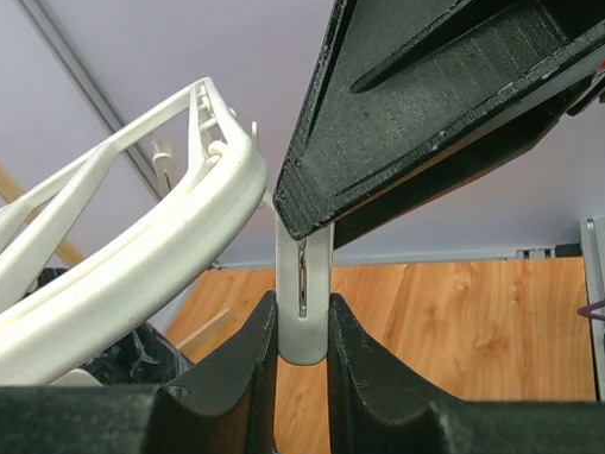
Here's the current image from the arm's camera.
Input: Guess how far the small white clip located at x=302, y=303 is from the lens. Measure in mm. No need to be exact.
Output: 125 mm
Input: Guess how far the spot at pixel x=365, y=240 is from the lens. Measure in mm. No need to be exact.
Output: 832 mm
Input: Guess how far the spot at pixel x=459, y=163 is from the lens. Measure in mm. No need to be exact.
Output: 138 mm
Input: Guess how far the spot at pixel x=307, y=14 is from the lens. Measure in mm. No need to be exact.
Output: 619 mm
